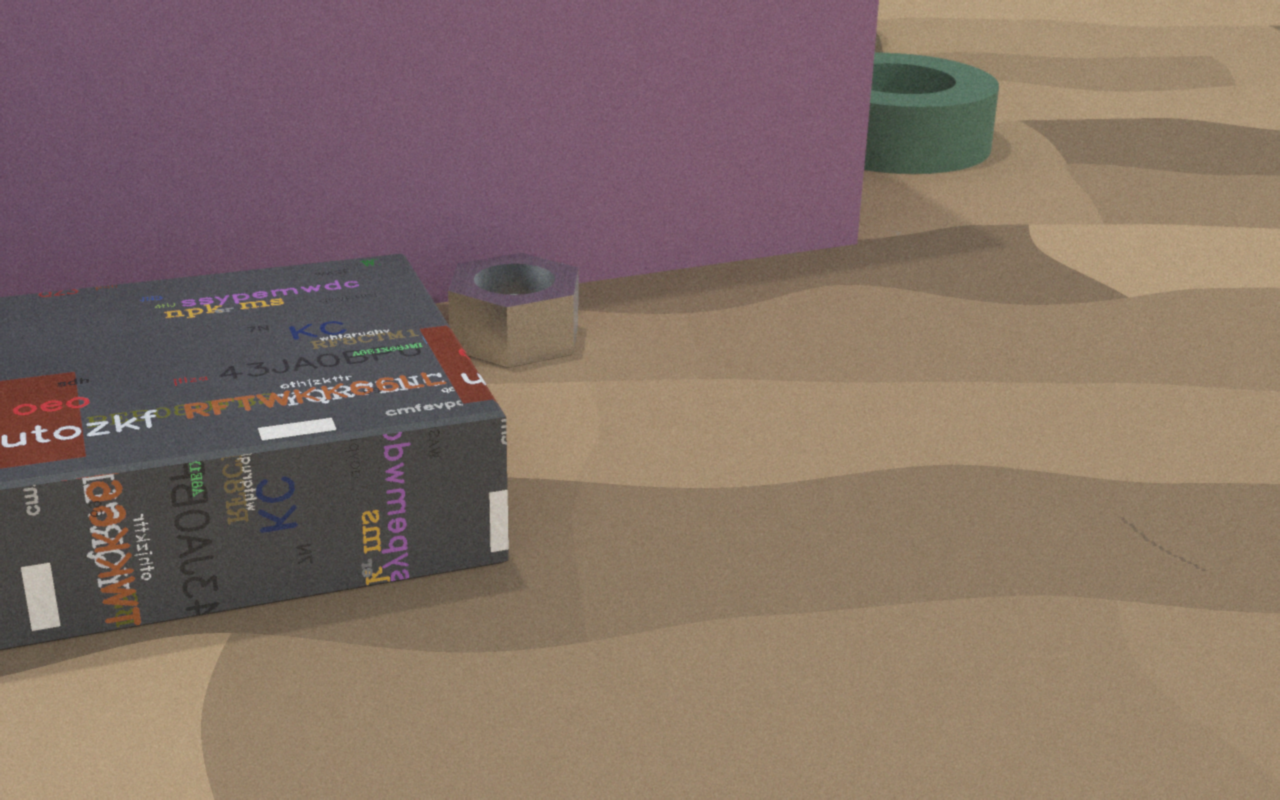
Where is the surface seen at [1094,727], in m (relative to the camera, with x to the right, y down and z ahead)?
(0.064, 0.046, 0.230)

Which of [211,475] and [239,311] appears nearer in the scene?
[211,475]

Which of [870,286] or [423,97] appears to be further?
[870,286]

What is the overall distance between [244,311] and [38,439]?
2.05 inches

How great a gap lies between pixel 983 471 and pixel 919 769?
0.286ft

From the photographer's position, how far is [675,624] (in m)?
0.25

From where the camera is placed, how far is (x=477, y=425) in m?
0.25

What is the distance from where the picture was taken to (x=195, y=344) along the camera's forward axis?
0.27m

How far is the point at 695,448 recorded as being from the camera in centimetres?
30.1

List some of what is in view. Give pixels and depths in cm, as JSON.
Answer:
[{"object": "nut", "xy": [514, 317], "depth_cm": 32.5}]

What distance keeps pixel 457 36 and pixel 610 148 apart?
44 millimetres

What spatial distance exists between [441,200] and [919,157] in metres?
0.15

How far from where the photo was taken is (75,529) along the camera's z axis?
23.5cm

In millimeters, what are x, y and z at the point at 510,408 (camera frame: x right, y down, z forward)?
(-25, 2, 313)

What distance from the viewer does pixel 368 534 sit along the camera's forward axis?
0.25 meters

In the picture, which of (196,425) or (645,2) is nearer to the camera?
(196,425)

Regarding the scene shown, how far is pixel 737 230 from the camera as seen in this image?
38.1 cm

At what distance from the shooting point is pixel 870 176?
442 mm
